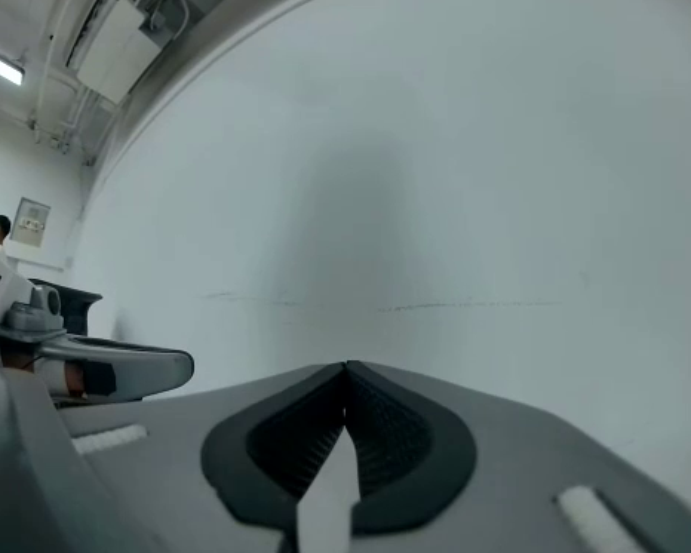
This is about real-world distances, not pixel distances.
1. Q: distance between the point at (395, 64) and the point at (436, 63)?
Around 6.6 cm
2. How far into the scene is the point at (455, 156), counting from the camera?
Around 21.3 cm
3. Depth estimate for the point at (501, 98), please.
Around 19.2 cm
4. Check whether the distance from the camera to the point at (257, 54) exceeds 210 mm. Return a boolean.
True
